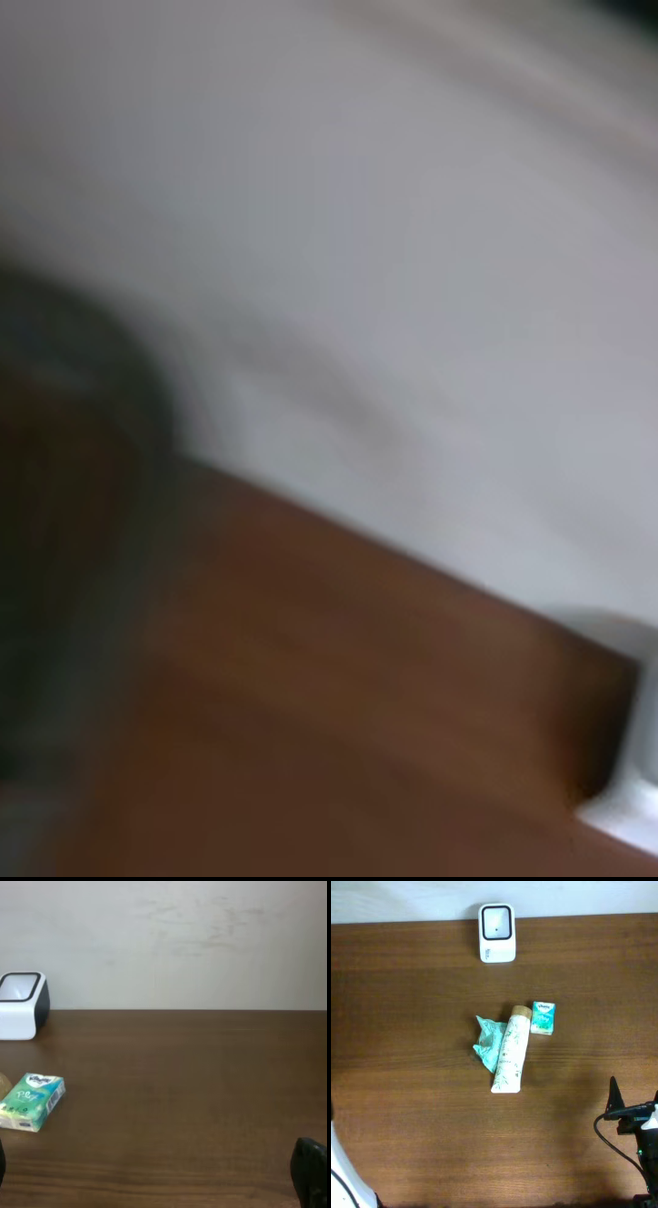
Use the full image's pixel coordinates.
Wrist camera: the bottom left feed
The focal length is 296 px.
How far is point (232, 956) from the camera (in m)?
0.57
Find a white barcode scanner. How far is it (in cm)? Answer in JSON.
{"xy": [14, 995], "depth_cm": 51.7}
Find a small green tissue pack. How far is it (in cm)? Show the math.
Position in the image: (31, 1102)
Endpoints: (11, 1129), (47, 1076)
Apparent span = √((47 - 11)² + (1129 - 1076)²) = 64 px
Physical span ≈ 7.3 cm
Depth = focal length · physical span / apparent span = 296 · 7.3 / 64 = 33.8 cm
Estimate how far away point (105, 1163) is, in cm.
29.2
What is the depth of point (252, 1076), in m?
0.42
